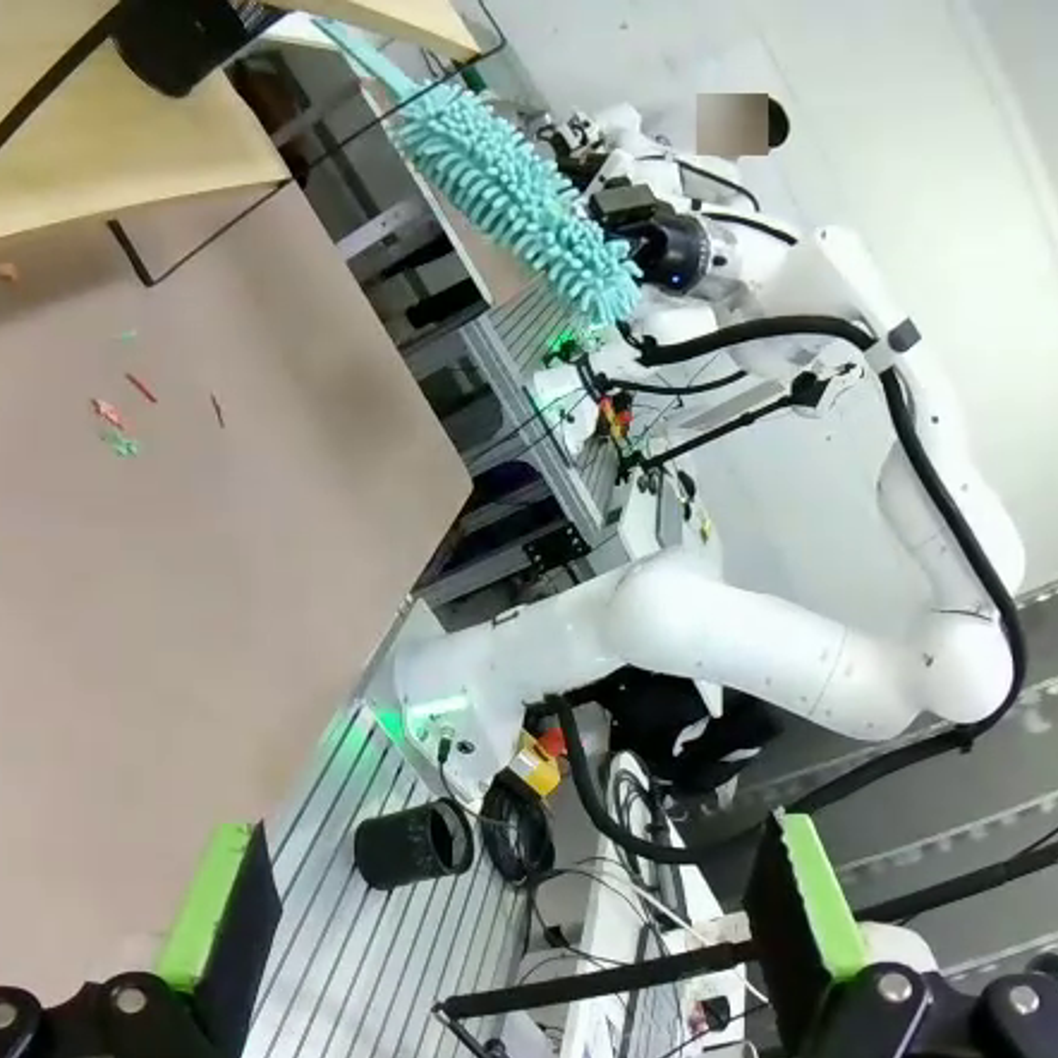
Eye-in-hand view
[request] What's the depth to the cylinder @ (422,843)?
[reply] 86.4 centimetres
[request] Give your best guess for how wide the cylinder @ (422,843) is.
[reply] 7.5 centimetres
